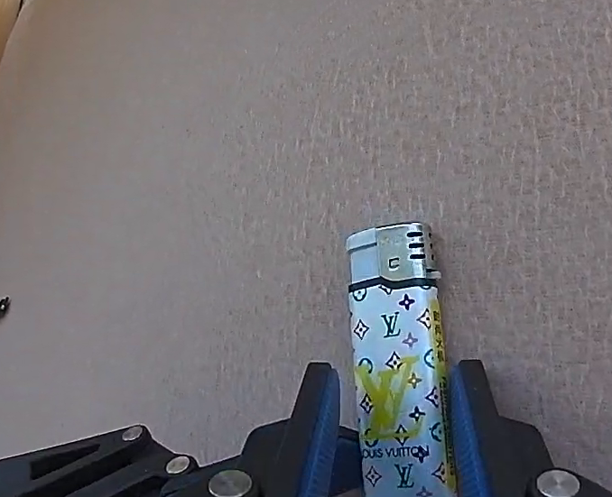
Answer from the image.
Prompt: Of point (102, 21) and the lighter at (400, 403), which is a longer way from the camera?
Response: Point (102, 21).

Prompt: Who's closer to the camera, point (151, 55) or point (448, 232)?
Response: Point (448, 232).

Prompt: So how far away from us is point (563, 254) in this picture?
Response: Approximately 11.2cm.

